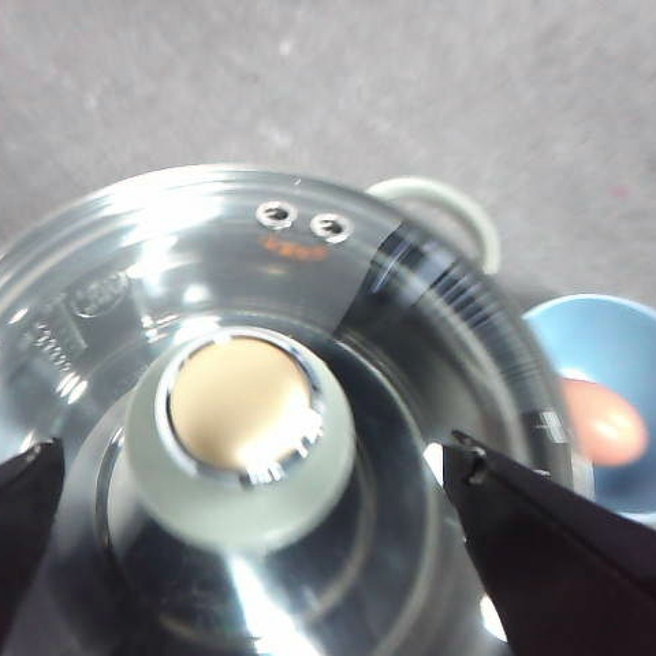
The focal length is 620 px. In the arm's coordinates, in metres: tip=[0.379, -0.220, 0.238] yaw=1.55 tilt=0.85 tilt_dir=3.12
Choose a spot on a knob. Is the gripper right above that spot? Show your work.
Knob: at (239, 431)
Where the gripper would land: (256, 492)
Gap right in the image ≈ -0.004 m
Gap up in the image ≈ 0.015 m
Image right, in the arm's axes = (cos(yaw), sin(yaw)) = (cos(1.55), sin(1.55)) = (0.021, 1.000)
Image up, in the arm's axes = (-sin(yaw), cos(yaw)) = (-1.000, 0.021)
Move = gap right × image right + gap up × image up = -0.004 × (0.021, 1.000) + 0.015 × (-1.000, 0.021) = (-0.015, -0.004) m
Target = tip + move = (0.379, -0.220) + (-0.015, -0.004) = (0.364, -0.224) m
Distance to move = √((-0.015)² + (-0.004)²) = 0.016 m
Lined up (within 0.02 m)? 0.016 < 0.02, so yes
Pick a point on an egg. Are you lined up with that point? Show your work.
Egg: at (606, 422)
Where the gripper would land: (256, 492)
Gap right in the image ≈ 0.184 m
Gap up in the image ≈ 0.072 m
Image right, in the arm's axes = (cos(yaw), sin(yaw)) = (cos(1.55), sin(1.55)) = (0.021, 1.000)
Image up, in the arm's axes = (-sin(yaw), cos(yaw)) = (-1.000, 0.021)
Move = gap right × image right + gap up × image up = 0.184 × (0.021, 1.000) + 0.072 × (-1.000, 0.021) = (-0.068, 0.186) m
Target = tip + move = (0.379, -0.220) + (-0.068, 0.186) = (0.311, -0.034) m
Distance to move = √((-0.068)² + 0.186²) = 0.198 m
Lined up (within 0.02 m)? 0.198 ≥ 0.02, so no
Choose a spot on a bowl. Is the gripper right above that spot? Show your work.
Bowl: at (643, 342)
Where the gripper would land: (256, 492)
Gap right in the image ≈ 0.212 m
Gap up in the image ≈ 0.115 m
Image right, in the arm's axes = (cos(yaw), sin(yaw)) = (cos(1.55), sin(1.55)) = (0.021, 1.000)
Image up, in the arm's axes = (-sin(yaw), cos(yaw)) = (-1.000, 0.021)
Move = gap right × image right + gap up × image up = 0.212 × (0.021, 1.000) + 0.115 × (-1.000, 0.021) = (-0.111, 0.214) m
Target = tip + move = (0.379, -0.220) + (-0.111, 0.214) = (0.268, -0.006) m
Distance to move = √((-0.111)² + 0.214²) = 0.241 m
Lined up (within 0.02 m)? 0.241 ≥ 0.02, so no
